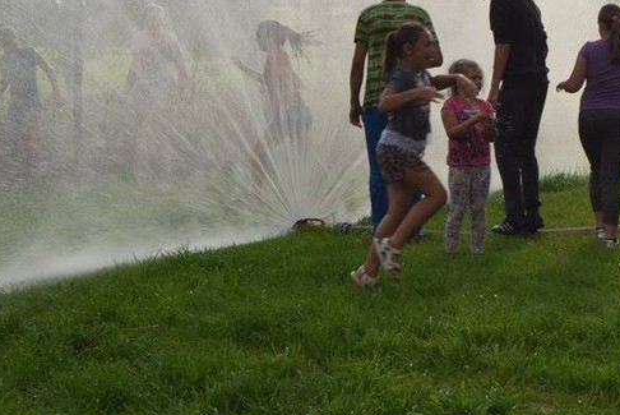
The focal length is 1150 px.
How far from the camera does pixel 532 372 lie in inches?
233

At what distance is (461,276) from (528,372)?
2207 millimetres

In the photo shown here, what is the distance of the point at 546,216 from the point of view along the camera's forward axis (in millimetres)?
11457

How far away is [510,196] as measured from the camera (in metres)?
9.95

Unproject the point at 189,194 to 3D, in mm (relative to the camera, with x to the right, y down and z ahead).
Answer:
(-1133, -125, 11043)

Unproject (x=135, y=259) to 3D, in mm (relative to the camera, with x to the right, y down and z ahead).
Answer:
(-1353, 403, 9203)

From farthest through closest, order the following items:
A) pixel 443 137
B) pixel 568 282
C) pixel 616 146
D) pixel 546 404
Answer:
pixel 443 137, pixel 616 146, pixel 568 282, pixel 546 404

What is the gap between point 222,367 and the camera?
615cm

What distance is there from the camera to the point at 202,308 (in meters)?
7.38

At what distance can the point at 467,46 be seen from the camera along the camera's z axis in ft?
51.9

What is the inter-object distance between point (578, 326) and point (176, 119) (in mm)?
5329

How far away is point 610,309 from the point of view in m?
6.95

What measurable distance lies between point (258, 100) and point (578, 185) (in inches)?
196

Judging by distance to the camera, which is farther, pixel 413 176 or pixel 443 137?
pixel 443 137

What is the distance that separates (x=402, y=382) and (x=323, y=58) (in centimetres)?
706

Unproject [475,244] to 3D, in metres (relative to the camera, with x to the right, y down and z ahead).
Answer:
(1.30, 0.29, 9.02)

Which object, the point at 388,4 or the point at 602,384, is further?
the point at 388,4

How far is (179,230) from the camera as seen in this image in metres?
10.7

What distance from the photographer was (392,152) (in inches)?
318

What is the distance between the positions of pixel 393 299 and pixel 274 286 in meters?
0.89

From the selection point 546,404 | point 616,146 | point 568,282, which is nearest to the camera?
point 546,404

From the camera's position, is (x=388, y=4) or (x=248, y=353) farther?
(x=388, y=4)

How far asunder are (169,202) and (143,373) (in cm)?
502
